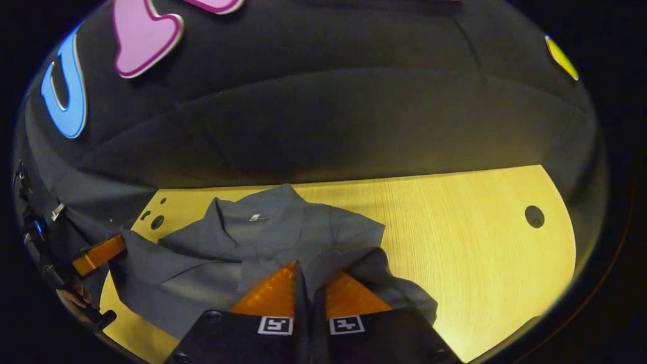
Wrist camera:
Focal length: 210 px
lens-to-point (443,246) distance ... 235 mm.
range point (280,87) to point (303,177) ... 199 mm.
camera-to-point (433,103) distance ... 182 mm.
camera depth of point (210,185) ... 404 mm.
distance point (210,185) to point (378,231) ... 368 mm.
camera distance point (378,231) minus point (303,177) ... -88 mm.
